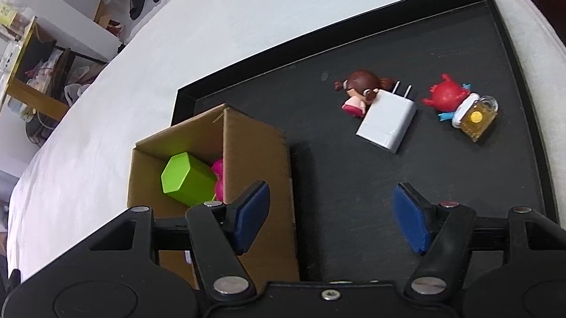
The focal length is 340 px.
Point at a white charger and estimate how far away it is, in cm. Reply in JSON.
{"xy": [387, 122], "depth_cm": 28.6}
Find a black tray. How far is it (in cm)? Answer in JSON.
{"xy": [509, 141], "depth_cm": 24.9}
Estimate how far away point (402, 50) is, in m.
0.33
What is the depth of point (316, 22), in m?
0.41
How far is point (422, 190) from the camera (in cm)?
27.0
